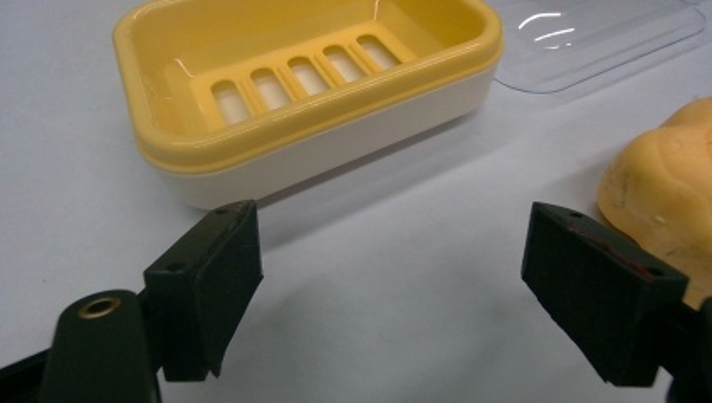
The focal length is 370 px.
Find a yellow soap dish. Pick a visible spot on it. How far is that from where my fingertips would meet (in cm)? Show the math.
Where the fingertips would meet: at (387, 225), depth ≈ 11.4 cm
Yellow soap dish: at (277, 86), depth ≈ 15.9 cm
Forward = object depth − fingertip depth = 15.9 − 11.4 = 4.5 cm
Right of the fingertips ≈ -4.4 cm
Down from the fingertips ≈ -5.8 cm
Straight-line distance = √(forward² + right² + down²) = √(4.5² + (-4.4)² + (-5.8)²) = 8.6 cm
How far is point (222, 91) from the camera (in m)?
0.16
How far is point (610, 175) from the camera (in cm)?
11.0
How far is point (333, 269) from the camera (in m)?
0.12
